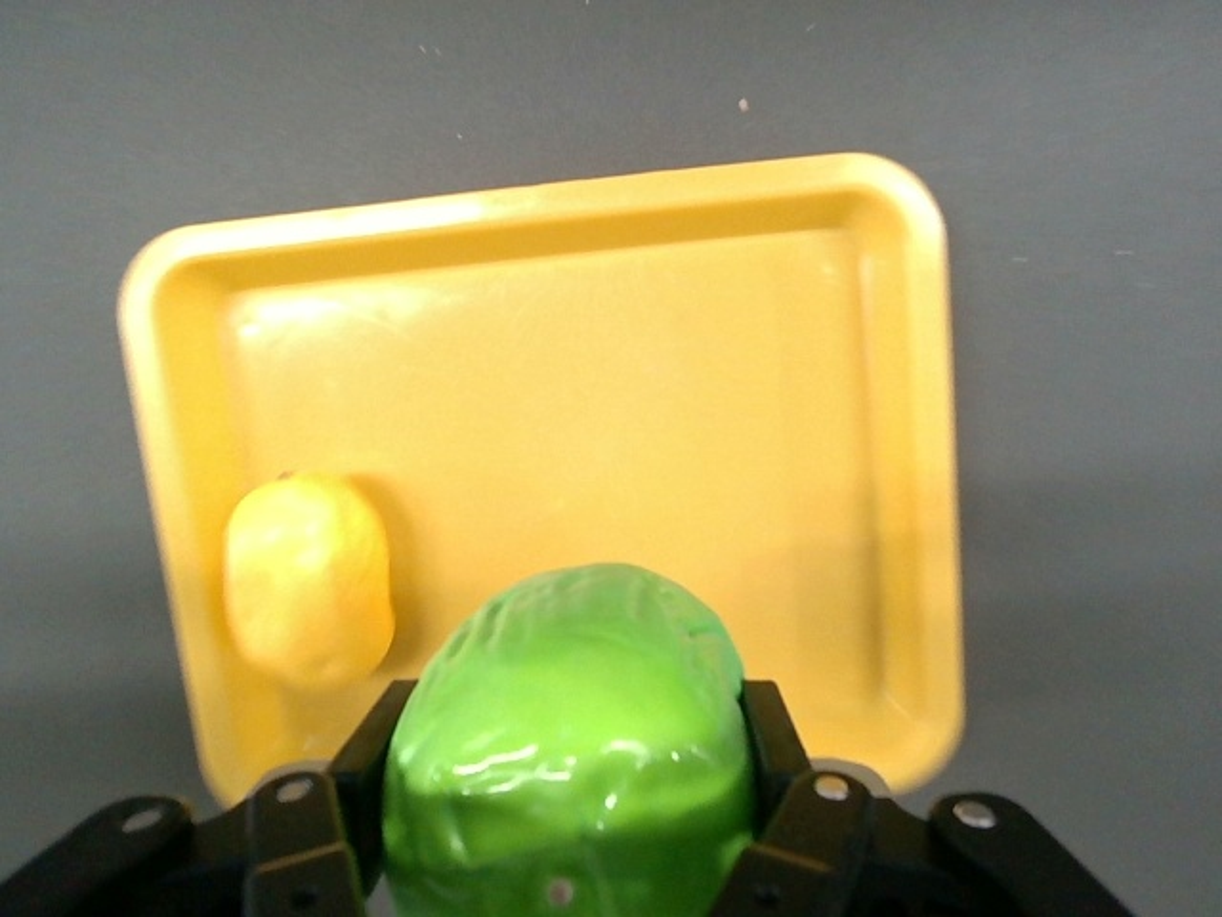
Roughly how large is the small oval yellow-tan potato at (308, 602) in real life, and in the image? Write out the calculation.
True size ≈ 8.5 cm
Edge pixels: (297, 473), (316, 688)
Size in pixels = √((316 - 297)² + (688 - 473)²) = 216 px
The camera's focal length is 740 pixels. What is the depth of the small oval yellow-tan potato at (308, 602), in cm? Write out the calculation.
Distance from the camera = focal length · true size / size in pixels = 740 · 8.5 / 216 = 29.1 cm
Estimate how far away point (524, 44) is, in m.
0.305
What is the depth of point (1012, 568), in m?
0.330
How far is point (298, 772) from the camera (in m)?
0.118
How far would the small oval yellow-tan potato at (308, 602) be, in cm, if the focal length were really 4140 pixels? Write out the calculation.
Distance from the camera = focal length · true size / size in pixels = 4140 · 8.5 / 216 = 162.9 cm
